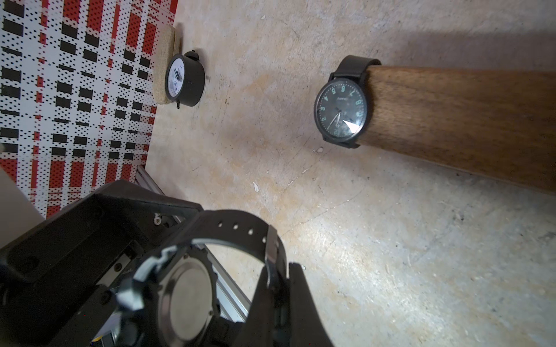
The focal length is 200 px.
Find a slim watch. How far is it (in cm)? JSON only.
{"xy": [342, 111], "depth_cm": 13.6}
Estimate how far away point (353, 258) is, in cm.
21.5
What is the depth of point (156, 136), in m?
0.521
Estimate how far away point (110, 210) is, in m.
0.146
